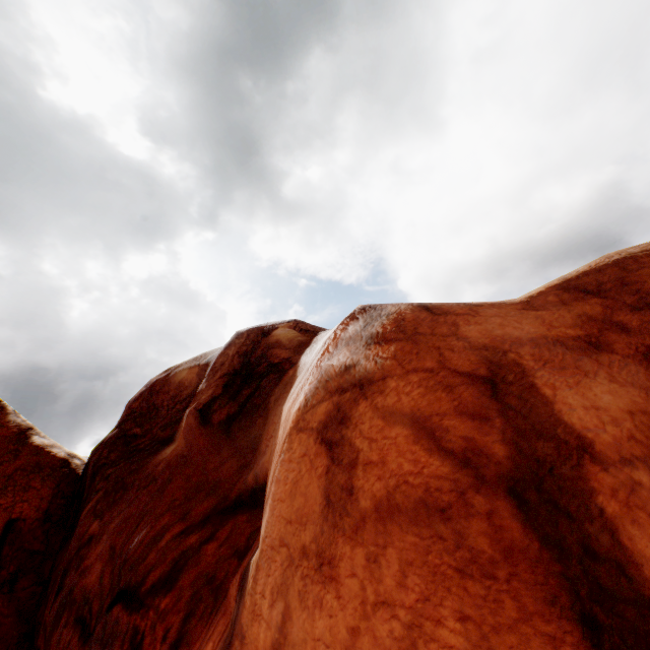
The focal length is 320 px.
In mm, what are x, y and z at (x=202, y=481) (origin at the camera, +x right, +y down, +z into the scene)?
(-2236, 2867, 5938)

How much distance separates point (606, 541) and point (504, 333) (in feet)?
7.46

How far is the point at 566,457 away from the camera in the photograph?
2367 mm

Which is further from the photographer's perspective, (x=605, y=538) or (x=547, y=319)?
(x=547, y=319)

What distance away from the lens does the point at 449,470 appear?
2453 mm

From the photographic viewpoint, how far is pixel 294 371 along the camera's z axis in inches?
253

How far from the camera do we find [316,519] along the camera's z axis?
2.97 metres

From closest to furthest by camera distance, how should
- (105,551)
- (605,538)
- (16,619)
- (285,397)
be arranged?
1. (605,538)
2. (285,397)
3. (105,551)
4. (16,619)

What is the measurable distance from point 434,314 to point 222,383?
545 centimetres

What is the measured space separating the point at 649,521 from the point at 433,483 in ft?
4.23

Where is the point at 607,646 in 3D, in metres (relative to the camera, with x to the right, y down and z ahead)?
(1.42, 1.61, 1.63)

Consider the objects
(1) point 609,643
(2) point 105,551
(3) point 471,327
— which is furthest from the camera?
(2) point 105,551

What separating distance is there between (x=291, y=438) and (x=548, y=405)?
101 inches

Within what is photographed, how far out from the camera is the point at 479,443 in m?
2.54

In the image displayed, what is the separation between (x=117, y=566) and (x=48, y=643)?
2923 mm

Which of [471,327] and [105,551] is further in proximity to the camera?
[105,551]

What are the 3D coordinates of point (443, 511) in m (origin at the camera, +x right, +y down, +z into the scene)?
(0.85, 1.34, 2.33)

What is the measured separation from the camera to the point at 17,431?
10.8m

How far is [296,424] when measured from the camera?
3.84m

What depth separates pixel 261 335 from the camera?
344 inches

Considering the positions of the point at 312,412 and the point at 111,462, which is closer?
the point at 312,412

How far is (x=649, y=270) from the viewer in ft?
13.5

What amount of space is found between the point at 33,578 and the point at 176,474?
25.1 feet
